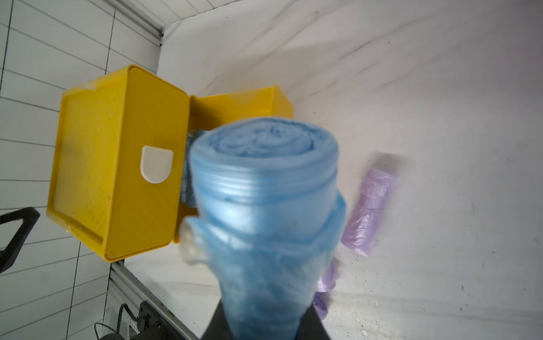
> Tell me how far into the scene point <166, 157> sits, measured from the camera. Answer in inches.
Point <166, 157> sits about 8.8 inches away.
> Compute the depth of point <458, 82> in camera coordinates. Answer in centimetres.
Close to 23.5 centimetres.
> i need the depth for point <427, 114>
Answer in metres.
0.247 metres or so.
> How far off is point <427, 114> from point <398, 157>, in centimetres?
Close to 6.1 centimetres.
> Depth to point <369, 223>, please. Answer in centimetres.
Roughly 24.2 centimetres from the viewpoint.
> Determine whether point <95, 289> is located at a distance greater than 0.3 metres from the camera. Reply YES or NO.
YES
